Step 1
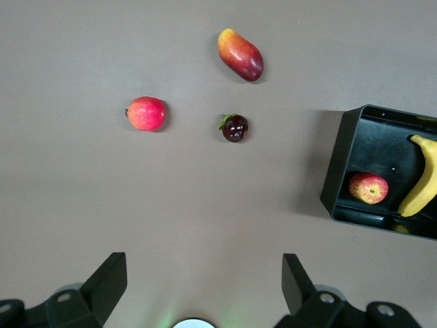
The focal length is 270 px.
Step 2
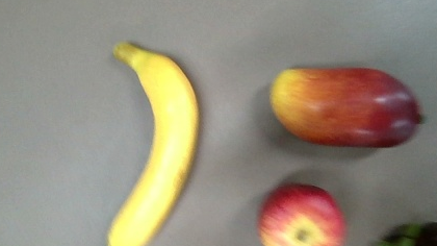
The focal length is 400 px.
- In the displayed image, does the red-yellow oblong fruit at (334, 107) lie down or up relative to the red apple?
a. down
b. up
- b.
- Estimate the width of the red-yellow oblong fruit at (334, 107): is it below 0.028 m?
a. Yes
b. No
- b.
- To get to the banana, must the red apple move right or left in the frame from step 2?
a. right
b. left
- b.
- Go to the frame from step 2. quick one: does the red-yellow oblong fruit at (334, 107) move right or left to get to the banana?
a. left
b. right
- a.
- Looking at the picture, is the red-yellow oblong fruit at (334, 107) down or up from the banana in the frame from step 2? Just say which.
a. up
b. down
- a.
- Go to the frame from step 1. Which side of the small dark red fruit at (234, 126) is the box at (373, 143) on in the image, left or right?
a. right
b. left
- a.
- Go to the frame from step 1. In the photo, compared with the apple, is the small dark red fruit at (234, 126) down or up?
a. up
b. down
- a.
